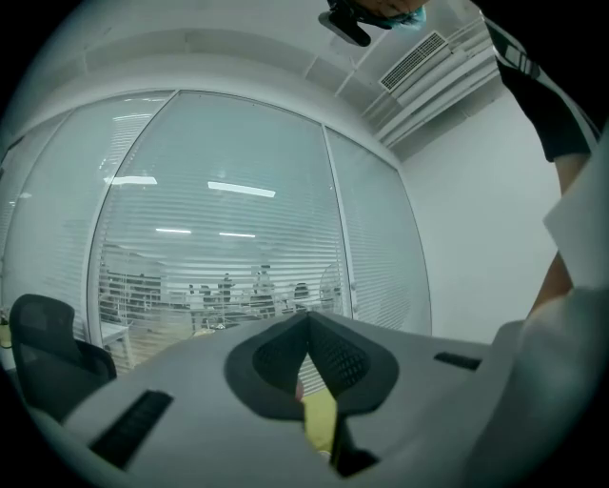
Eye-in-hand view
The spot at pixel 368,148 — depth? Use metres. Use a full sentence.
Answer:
The spot at pixel 368,148 is at a depth of 1.029 m.
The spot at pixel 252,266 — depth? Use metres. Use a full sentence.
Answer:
The spot at pixel 252,266 is at a depth of 0.457 m.
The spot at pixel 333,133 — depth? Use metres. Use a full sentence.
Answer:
The spot at pixel 333,133 is at a depth of 0.861 m.
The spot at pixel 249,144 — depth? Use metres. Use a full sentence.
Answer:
The spot at pixel 249,144 is at a depth of 0.549 m.
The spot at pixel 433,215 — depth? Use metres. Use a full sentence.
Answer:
The spot at pixel 433,215 is at a depth of 0.993 m.
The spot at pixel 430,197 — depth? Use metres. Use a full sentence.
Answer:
The spot at pixel 430,197 is at a depth of 1.013 m.
